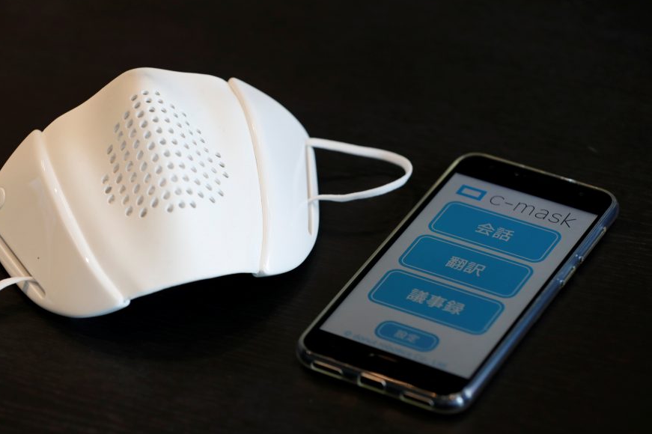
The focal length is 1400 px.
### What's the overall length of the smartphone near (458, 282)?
About 5.4 inches.

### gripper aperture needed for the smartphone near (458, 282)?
About 2.9 inches.

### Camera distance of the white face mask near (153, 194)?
About 23.7 inches.

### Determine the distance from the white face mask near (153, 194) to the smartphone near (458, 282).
About 5.5 inches.

